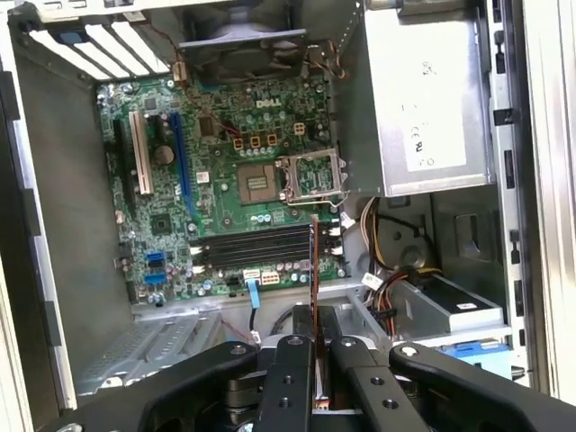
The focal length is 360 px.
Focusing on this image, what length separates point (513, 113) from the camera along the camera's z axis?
240mm

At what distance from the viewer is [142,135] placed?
36.8cm

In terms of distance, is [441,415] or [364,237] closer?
[441,415]

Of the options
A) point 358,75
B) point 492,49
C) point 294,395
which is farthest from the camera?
point 358,75

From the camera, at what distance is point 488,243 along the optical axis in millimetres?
257

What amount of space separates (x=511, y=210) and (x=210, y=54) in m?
0.24

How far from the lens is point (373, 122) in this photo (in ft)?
0.84

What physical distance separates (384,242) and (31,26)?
1.220ft

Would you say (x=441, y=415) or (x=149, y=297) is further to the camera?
(x=149, y=297)

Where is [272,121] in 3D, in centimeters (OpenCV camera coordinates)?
(-1.8, -10.6, 38.3)

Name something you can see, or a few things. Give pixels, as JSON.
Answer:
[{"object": "ram", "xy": [314, 262]}]

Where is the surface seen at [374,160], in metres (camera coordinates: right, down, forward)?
(0.064, -0.044, 0.265)

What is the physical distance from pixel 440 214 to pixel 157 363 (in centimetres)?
31.5

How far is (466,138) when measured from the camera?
9.86 inches

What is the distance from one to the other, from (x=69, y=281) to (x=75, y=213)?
6.2 centimetres

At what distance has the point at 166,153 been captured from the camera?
1.233ft

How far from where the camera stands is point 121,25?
26.7 centimetres

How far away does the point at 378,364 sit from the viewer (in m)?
0.10
